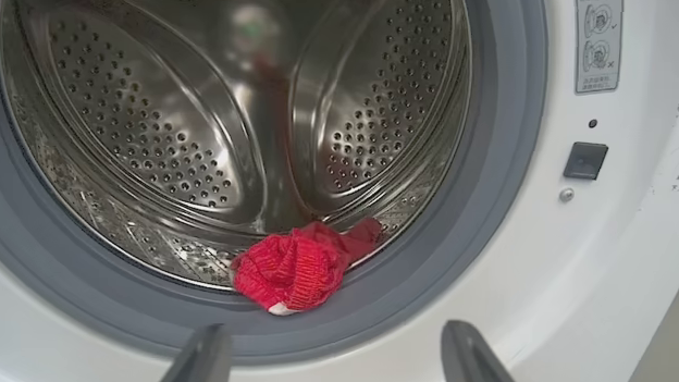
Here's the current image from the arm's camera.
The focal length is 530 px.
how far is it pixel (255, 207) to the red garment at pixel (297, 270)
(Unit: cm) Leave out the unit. 33.4
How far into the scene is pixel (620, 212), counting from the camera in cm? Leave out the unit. 33.8
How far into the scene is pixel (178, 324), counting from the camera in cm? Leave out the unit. 34.6
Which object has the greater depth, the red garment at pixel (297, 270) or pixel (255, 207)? pixel (255, 207)
